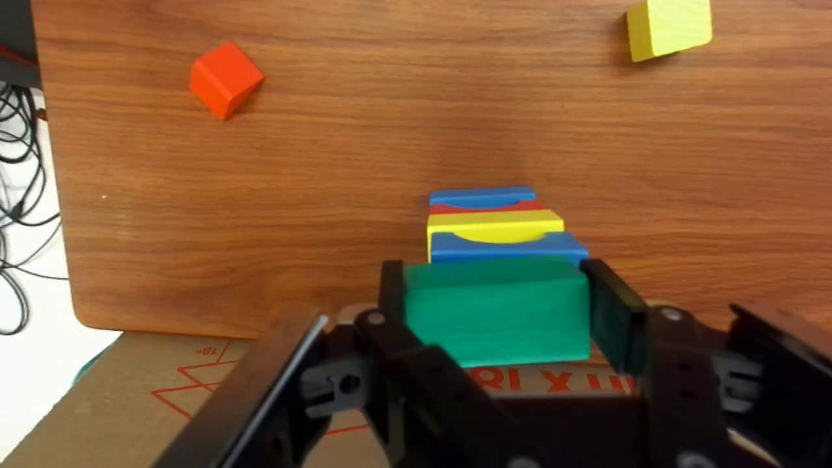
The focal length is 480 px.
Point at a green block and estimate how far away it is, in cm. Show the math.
Pixel: (498, 309)
Edges: (494, 259), (499, 365)
Size in pixels = sqrt((499 - 494)^2 + (365 - 259)^2) = 106 px
True size: about 3.8 cm
Distance from the camera = focal length * true size / size in pixels = 480 * 3.8 / 106 = 17.2 cm
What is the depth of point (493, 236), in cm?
20.7
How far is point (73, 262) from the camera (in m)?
0.334
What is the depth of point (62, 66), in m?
0.301
